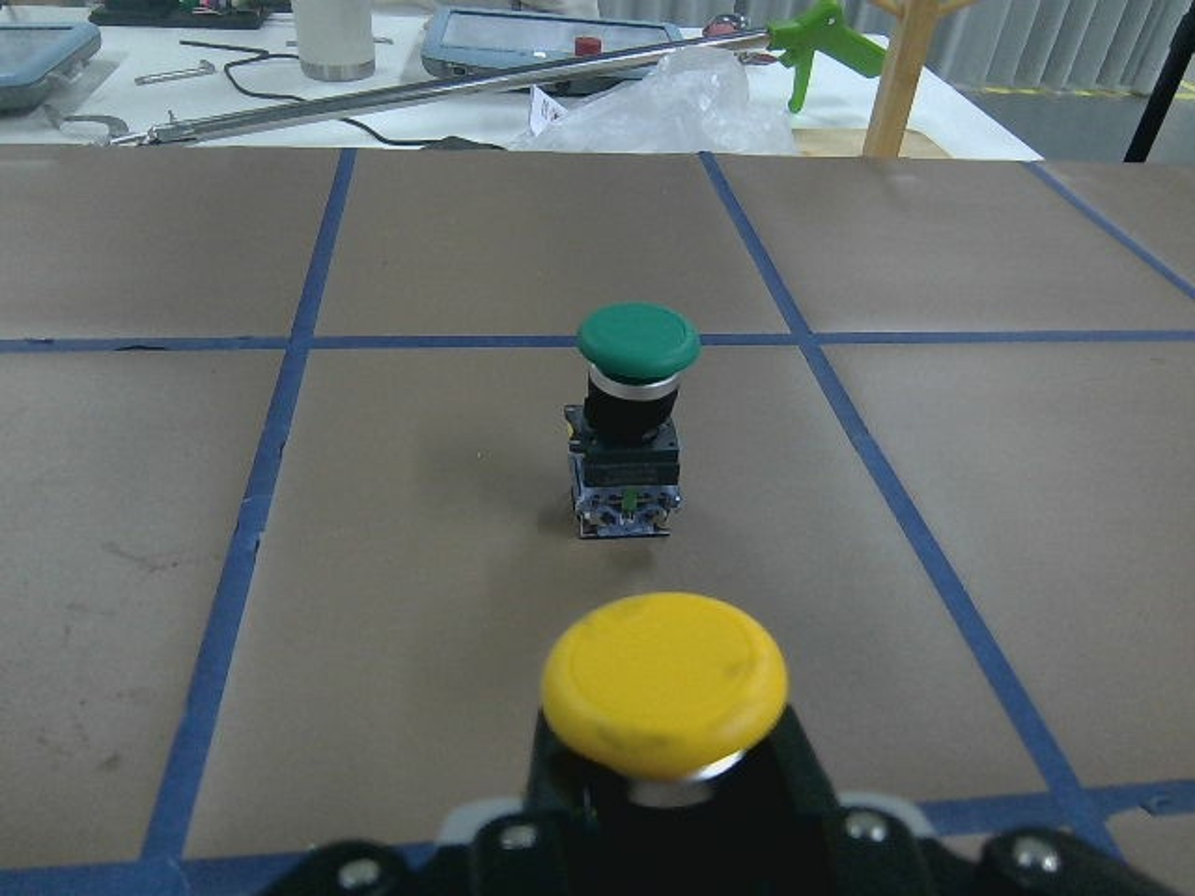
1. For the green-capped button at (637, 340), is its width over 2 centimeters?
Yes.
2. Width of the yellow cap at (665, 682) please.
Somewhere near 3.9 centimeters.
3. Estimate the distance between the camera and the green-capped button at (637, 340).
Approximately 26.6 centimeters.
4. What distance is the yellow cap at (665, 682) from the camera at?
About 13.8 centimeters from the camera.
